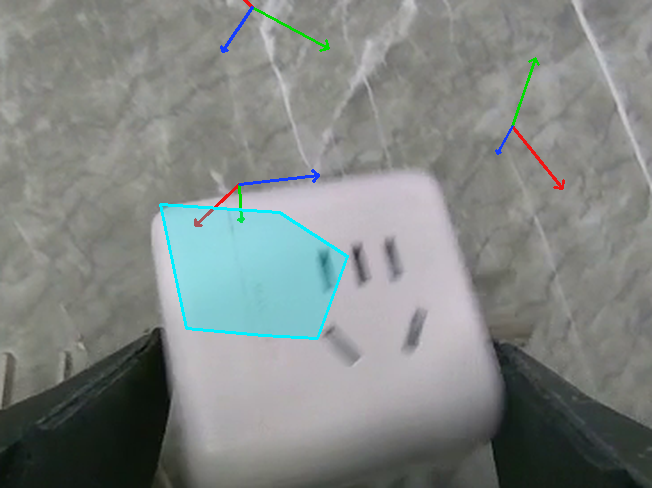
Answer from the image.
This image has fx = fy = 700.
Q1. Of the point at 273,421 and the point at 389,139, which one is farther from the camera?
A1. the point at 389,139

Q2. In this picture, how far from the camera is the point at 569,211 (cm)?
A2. roughly 20.4cm

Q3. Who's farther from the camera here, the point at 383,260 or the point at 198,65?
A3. the point at 198,65

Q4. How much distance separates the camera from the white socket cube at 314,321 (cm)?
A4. roughly 12.3cm

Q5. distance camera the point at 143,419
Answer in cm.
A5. roughly 13.4cm

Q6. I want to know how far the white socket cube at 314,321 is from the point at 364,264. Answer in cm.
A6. roughly 1.4cm

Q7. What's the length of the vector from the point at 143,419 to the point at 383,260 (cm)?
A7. roughly 5.5cm

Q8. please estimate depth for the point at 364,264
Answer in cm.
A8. roughly 12.9cm

